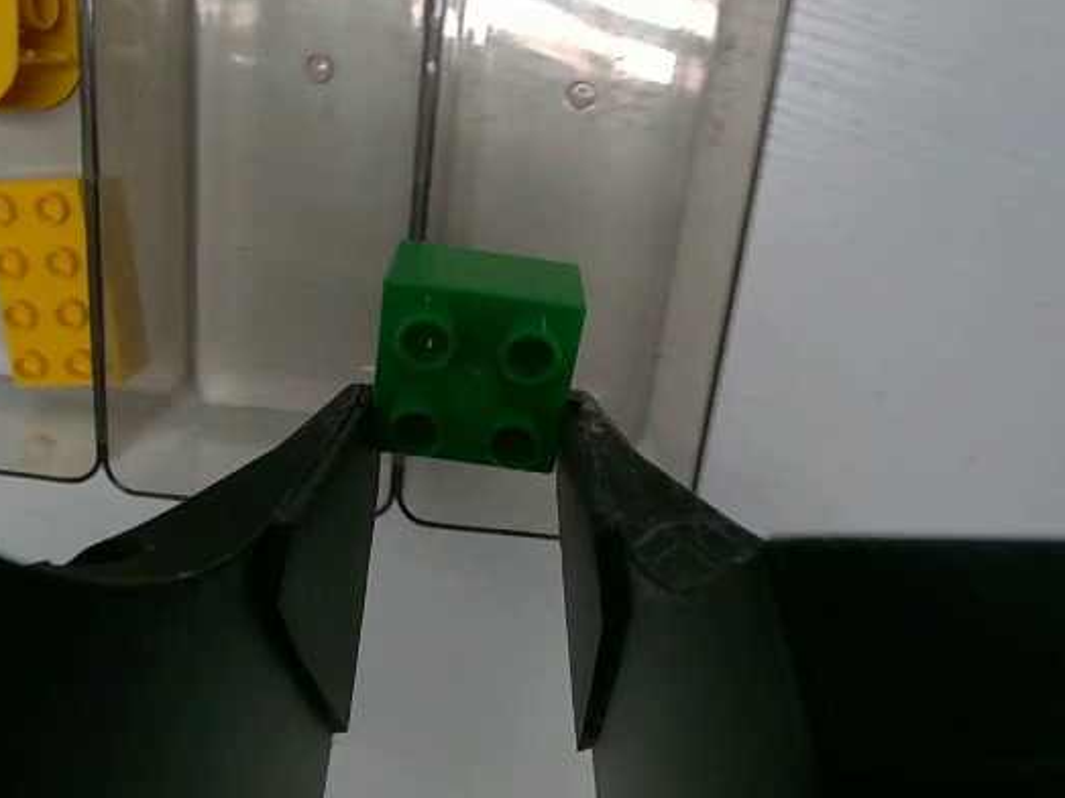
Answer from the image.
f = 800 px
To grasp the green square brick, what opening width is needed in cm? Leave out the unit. 3.4
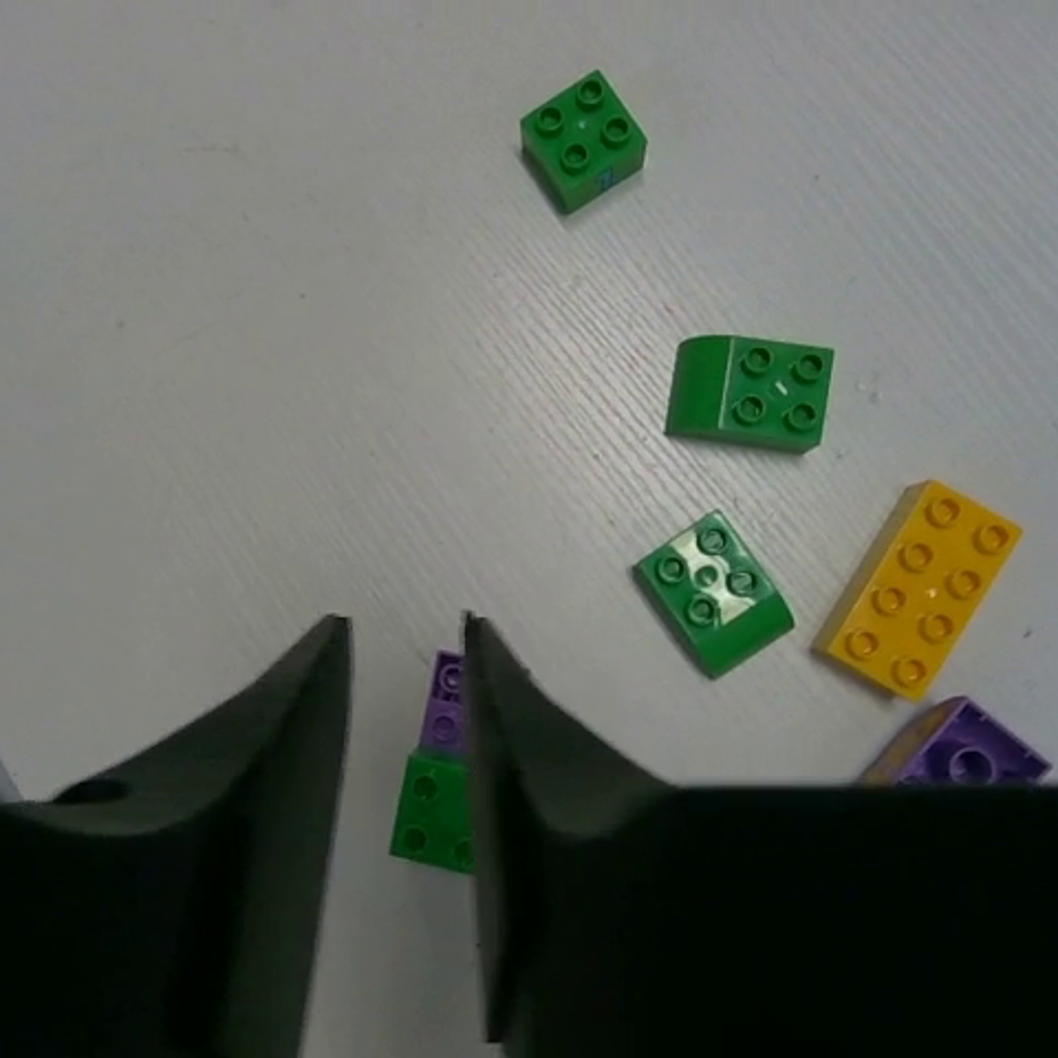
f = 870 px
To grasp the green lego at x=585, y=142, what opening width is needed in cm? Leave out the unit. 3.4
